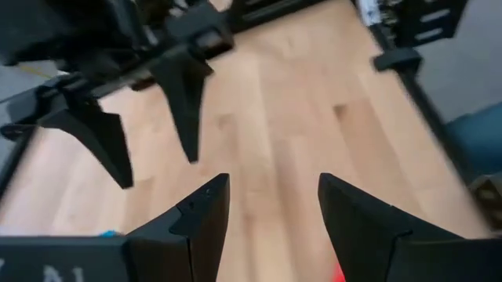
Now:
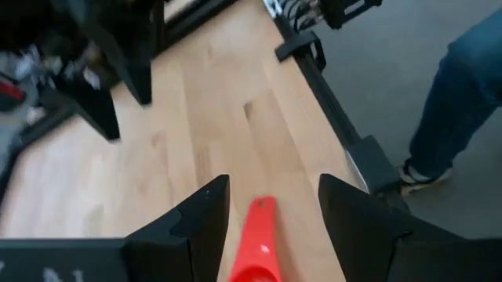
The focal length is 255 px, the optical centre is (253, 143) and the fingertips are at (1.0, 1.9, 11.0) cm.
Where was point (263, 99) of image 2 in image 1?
[358, 106]
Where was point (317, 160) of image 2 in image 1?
[424, 177]
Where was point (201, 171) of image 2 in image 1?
[279, 163]
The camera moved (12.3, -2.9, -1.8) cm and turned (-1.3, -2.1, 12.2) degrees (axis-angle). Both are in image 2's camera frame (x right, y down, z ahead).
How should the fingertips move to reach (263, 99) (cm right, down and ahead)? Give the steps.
Same point in image 1: (358, 106)
Lens distortion: small
Without the rotation = (358, 106) rotated by (1.3, 2.1, -12.2) degrees = (358, 77)
Shift in x = 358 - 263 = 95 px
Pixels from centre = 358 - 253 = 105 px
Depth = (focal length * move right - pixels from centre * move ahead) / shift = (255 * 12.3 - 105 * (-1.8)) / 95 = (3136.5 - (-189)) / 95 = 3325.5 / 95 = 35.0 cm
Right of the camera = (x - centre x) * depth / focal length = (263 - 253) * 35.0 / 255 = 1.4 cm
Down from the camera = (y - centre y) * depth / focal length = (99 - 143) * 35.0 / 255 = -6.0 cm
Offset = (right, down, depth) - fingertips = (1.4, -6.0, 35.0) - (1.0, 1.9, 11.0) = (0.4, -7.9, 24.0) cm
Between the fingers? no
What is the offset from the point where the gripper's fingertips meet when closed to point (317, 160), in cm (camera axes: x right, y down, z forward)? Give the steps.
Same point in image 1: (424, 177)
Lens distortion: small
Without the rotation = (424, 177) rotated by (1.3, 2.1, -12.2) degrees = (440, 133)
Shift in x = 440 - 317 = 123 px
Pixels from centre = 440 - 253 = 187 px
Depth = (focal length * move right - pixels from centre * move ahead) / shift = (255 * 12.3 - 187 * (-1.8)) / 123 = (3136.5 - (-336.6)) / 123 = 3473.1 / 123 = 28.2 cm
Right of the camera = (x - centre x) * depth / focal length = (317 - 253) * 28.2 / 255 = 7.1 cm
Down from the camera = (y - centre y) * depth / focal length = (160 - 143) * 28.2 / 255 = 1.9 cm
Offset = (right, down, depth) - fingertips = (7.1, 1.9, 28.2) - (1.0, 1.9, 11.0) = (6.1, 0.0, 17.2) cm
Between the fingers? no
